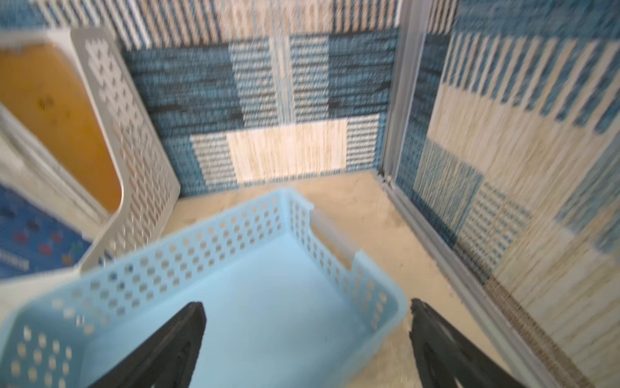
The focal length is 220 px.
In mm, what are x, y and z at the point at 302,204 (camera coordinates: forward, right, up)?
(296, -5, -16)

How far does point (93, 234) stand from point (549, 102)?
1.773 ft

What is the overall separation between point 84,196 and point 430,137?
52.0cm

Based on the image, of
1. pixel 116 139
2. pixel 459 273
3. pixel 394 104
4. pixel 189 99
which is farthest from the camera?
pixel 394 104

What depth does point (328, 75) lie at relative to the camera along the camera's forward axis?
0.420 m

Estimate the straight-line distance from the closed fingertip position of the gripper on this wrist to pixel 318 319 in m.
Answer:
0.187

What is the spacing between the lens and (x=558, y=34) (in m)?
0.204

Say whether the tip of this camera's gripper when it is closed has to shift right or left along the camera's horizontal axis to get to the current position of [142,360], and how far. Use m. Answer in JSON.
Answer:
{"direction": "left", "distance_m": 0.049}

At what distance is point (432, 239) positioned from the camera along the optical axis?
0.389 meters

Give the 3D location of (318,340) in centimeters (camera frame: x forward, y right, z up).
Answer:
(24.1, 1.3, -15.3)

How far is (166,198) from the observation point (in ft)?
1.356

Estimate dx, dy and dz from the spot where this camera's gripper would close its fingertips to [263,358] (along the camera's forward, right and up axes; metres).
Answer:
(0.137, -0.046, -0.114)

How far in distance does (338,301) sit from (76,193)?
34.0 cm

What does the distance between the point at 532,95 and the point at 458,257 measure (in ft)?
0.773

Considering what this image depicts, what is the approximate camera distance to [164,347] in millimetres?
71

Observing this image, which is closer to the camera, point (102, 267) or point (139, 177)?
point (102, 267)

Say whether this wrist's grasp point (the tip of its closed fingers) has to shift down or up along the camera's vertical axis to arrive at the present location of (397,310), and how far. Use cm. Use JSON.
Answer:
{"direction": "down", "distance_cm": 4.3}

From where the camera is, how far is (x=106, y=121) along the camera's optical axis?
28.8 centimetres

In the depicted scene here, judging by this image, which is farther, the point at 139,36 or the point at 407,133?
the point at 407,133

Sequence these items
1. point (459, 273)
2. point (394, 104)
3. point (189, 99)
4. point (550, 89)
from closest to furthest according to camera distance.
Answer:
1. point (550, 89)
2. point (459, 273)
3. point (189, 99)
4. point (394, 104)

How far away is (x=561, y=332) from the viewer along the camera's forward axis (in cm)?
23.2

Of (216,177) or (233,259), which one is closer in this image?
(233,259)

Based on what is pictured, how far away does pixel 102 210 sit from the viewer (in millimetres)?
280

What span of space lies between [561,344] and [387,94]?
1.388 ft

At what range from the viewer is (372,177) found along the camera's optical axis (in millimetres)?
478

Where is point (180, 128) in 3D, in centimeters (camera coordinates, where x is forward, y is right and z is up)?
(42.6, -24.5, 11.6)

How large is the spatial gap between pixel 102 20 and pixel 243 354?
48.1 centimetres
